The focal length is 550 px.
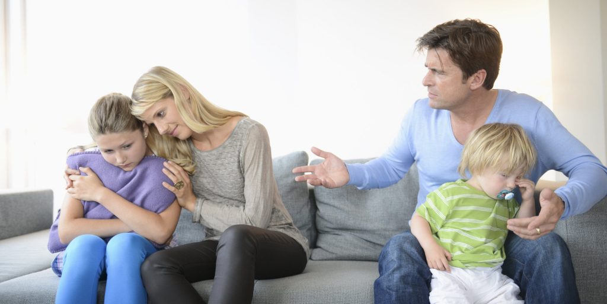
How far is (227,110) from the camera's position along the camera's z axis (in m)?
1.95

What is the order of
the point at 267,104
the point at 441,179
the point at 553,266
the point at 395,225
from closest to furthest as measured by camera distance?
the point at 553,266 → the point at 441,179 → the point at 395,225 → the point at 267,104

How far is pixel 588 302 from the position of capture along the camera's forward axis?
5.33 ft

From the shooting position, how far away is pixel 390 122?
3.04m

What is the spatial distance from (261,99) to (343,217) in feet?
4.13

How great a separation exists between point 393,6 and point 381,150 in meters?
0.80

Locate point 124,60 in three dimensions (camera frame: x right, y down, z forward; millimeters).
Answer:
(-1131, -579, 3449)

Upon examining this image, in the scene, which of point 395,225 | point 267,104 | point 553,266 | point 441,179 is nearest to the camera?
point 553,266

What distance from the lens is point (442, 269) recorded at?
149cm

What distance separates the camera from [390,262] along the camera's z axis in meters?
1.50

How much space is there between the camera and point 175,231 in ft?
7.31

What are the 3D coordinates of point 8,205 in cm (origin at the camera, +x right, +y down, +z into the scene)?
(-129, 23, 238)

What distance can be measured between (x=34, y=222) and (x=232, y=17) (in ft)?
5.18

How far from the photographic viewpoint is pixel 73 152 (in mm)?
1916

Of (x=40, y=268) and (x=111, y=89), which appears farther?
(x=111, y=89)

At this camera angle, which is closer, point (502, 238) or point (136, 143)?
point (502, 238)

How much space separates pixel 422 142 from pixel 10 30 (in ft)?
9.70

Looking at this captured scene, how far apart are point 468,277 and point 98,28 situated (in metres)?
2.89

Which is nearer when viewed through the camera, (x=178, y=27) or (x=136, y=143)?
(x=136, y=143)

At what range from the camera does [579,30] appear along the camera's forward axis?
10.2 feet

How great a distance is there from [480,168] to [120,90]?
2.57 metres

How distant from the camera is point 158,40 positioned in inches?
133

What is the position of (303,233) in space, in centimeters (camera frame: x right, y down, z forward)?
(0, 33, 222)
